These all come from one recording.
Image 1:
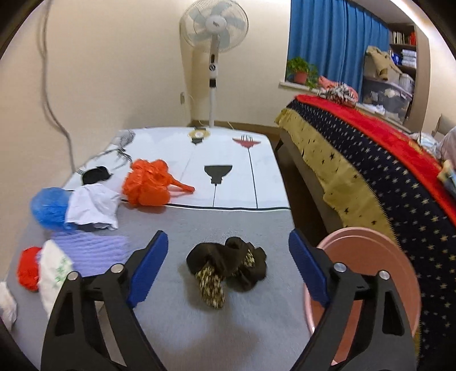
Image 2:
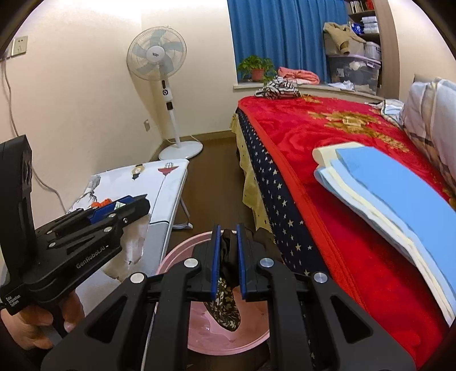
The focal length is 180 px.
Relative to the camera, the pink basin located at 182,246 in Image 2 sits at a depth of 13 in.
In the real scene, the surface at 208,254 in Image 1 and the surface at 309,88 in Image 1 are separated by 63 in, point to point.
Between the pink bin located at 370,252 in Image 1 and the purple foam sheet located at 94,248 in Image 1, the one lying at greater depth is the pink bin.
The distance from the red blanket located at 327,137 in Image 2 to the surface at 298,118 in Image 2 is 7 in.
